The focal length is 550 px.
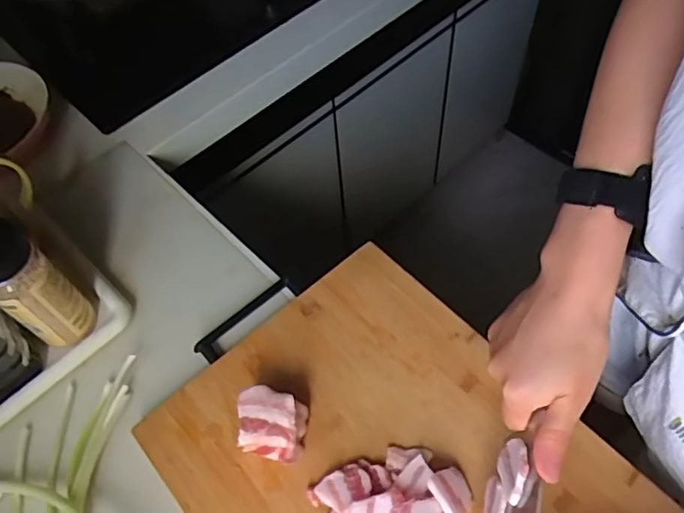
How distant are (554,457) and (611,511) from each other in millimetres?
143

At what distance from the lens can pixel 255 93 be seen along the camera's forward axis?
0.807m

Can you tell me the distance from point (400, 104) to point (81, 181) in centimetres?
78.7

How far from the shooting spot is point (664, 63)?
0.328 m

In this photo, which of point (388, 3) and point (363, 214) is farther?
point (363, 214)

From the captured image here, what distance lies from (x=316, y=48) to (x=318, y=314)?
0.487 meters

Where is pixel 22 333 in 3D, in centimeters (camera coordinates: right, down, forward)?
(-31.1, 7.5, 54.2)

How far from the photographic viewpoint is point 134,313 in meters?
0.587

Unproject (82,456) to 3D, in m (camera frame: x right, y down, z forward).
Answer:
(-0.231, 0.178, 0.494)

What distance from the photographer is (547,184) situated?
1782 mm

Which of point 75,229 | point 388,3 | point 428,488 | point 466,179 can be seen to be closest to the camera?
point 428,488

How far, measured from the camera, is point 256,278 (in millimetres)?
599

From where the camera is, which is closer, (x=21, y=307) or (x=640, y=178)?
(x=640, y=178)

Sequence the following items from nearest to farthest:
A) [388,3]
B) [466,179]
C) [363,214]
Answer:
[388,3], [363,214], [466,179]

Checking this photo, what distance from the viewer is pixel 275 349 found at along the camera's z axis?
0.533 metres

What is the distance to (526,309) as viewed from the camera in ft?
1.280

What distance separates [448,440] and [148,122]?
56.2cm

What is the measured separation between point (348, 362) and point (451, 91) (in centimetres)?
109.3

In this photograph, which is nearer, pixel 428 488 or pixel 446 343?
pixel 428 488

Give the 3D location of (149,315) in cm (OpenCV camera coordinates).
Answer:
(-20.5, 6.3, 59.2)

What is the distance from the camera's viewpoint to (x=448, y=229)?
5.340 ft

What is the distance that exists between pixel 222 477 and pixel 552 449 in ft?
0.900

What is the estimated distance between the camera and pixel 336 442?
48.4 centimetres
